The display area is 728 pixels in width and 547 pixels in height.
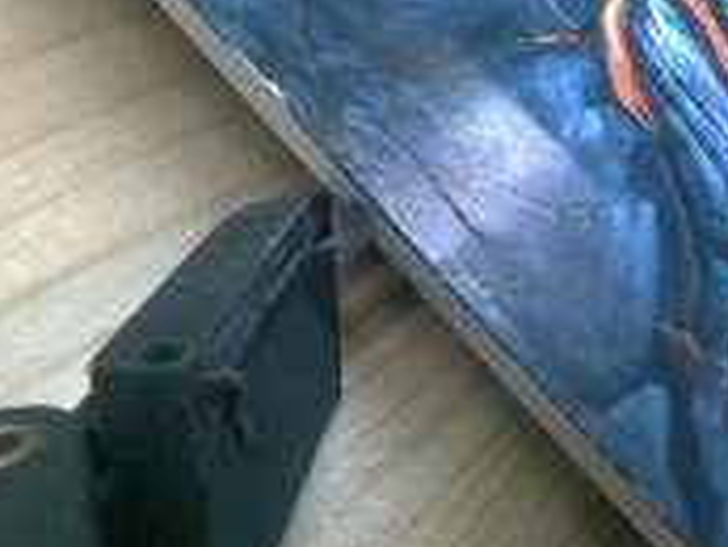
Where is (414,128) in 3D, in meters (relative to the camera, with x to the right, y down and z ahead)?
(0.005, -0.015, 0.092)

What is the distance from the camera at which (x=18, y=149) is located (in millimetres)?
116

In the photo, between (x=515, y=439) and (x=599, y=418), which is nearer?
(x=599, y=418)

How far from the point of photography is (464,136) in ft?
0.303

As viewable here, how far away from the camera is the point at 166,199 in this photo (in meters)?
0.116

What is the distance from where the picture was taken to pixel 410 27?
0.318 ft

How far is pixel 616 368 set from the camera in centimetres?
8.5

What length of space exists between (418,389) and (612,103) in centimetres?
4.1

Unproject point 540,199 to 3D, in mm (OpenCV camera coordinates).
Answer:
(18, -7, 91)

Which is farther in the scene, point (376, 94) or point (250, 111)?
point (250, 111)

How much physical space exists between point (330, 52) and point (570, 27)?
29mm

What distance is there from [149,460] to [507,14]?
0.061 metres

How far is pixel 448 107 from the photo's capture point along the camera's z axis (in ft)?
0.307

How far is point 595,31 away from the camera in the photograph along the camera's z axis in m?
0.103

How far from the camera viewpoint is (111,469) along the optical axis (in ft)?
0.225

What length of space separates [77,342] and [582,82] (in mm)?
62

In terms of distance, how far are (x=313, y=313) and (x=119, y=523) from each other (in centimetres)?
2.7

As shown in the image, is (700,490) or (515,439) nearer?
(700,490)

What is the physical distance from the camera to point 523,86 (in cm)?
9.6

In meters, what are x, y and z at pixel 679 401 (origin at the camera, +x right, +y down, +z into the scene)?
(0.030, 0.012, 0.085)

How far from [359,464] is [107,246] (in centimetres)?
3.8
